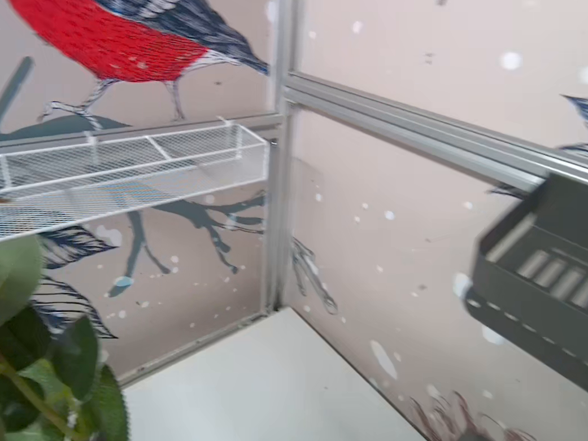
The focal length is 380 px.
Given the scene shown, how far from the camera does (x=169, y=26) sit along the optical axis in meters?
0.504

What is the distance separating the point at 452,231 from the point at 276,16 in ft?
1.276

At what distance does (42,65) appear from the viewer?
0.435 metres

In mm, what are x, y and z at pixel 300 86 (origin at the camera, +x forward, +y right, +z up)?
(575, 10, 186)

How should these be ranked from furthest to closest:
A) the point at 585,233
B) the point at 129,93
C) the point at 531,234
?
the point at 129,93
the point at 531,234
the point at 585,233

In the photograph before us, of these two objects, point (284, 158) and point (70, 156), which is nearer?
point (70, 156)

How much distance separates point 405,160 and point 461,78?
4.60 inches

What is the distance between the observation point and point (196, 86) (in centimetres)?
55.5

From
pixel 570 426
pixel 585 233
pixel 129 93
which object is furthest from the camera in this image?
pixel 129 93

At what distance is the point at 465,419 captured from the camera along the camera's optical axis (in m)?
0.529

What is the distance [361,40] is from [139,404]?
0.592 m

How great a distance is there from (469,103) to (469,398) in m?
0.364

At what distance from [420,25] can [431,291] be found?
0.317 m

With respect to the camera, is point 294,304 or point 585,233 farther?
point 294,304

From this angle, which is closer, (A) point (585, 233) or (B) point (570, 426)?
(A) point (585, 233)

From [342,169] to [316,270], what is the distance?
0.202 m

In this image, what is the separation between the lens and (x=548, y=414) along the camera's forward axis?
0.441 metres

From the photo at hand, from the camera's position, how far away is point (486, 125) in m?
0.423

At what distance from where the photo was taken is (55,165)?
439 millimetres

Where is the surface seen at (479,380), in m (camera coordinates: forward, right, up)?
(0.501, 0.246, -0.200)

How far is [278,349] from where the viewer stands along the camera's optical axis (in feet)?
2.251

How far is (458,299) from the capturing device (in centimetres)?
50.2

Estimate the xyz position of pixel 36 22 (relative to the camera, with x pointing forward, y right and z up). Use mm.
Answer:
(418, -281, 202)
